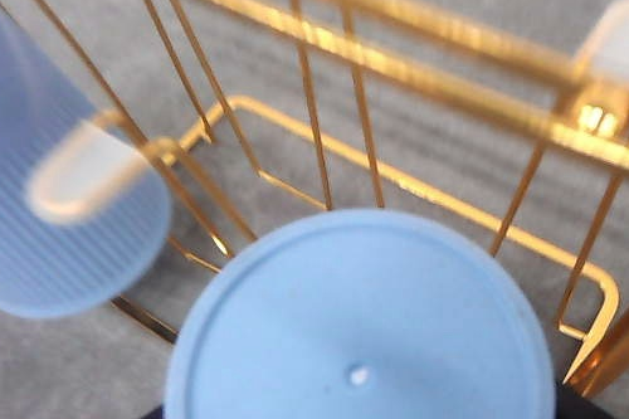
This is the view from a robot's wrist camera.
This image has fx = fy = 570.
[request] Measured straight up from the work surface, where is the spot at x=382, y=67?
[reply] Its height is 17.2 centimetres.
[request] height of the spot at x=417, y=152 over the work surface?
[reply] It's 0.0 centimetres up.
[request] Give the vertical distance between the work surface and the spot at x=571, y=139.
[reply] Its height is 17.4 centimetres.
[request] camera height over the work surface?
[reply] It's 23.8 centimetres up.
